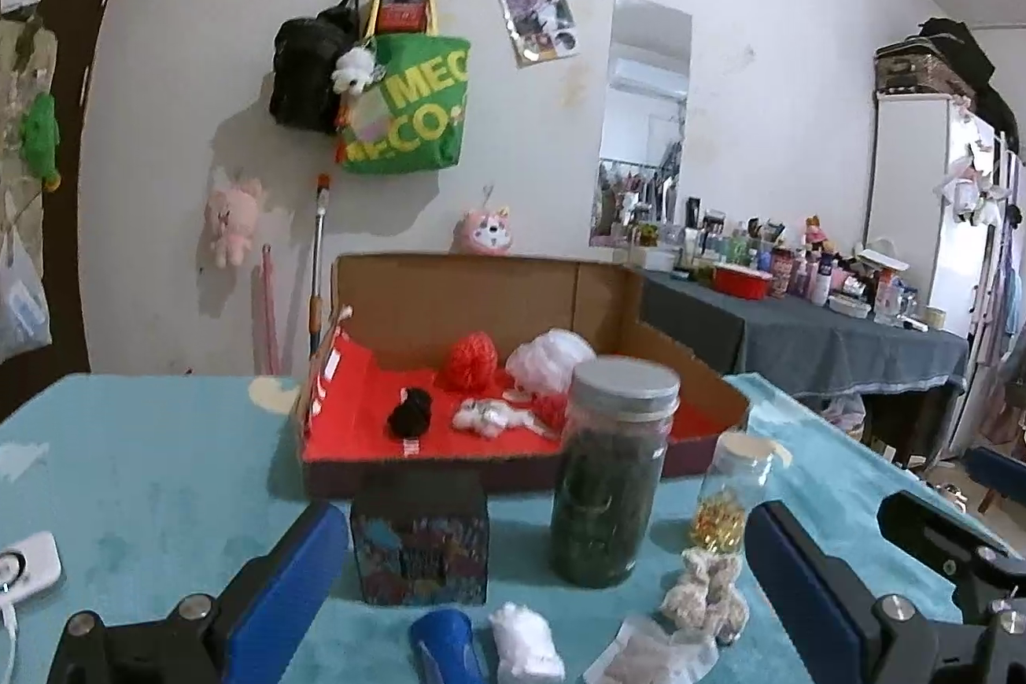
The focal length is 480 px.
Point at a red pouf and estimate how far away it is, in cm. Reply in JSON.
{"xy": [470, 360], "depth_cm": 48.9}
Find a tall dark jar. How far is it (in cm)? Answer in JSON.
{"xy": [610, 475], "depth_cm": 23.7}
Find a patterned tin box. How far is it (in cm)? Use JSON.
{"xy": [422, 549], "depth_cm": 21.9}
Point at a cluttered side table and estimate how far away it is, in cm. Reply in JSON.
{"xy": [804, 325], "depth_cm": 96.6}
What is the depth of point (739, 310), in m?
1.017
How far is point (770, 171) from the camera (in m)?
1.552
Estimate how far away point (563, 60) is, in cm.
125.1
